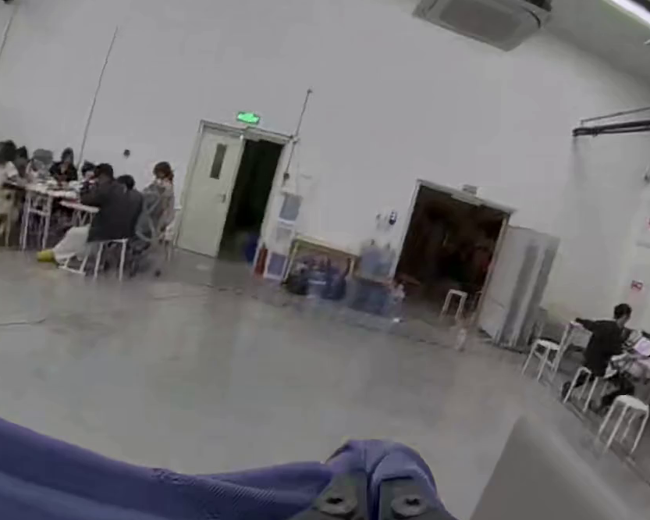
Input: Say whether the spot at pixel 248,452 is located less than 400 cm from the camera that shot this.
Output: yes
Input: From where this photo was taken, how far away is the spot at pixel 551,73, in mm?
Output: The spot at pixel 551,73 sits about 6431 mm away.
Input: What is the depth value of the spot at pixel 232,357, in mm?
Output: Somewhere near 3508 mm.
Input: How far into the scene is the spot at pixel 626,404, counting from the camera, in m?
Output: It's about 3.196 m away.
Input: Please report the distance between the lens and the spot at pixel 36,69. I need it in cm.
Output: The spot at pixel 36,69 sits about 626.3 cm away.
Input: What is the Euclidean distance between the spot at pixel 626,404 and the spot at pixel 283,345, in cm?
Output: ~321.9 cm
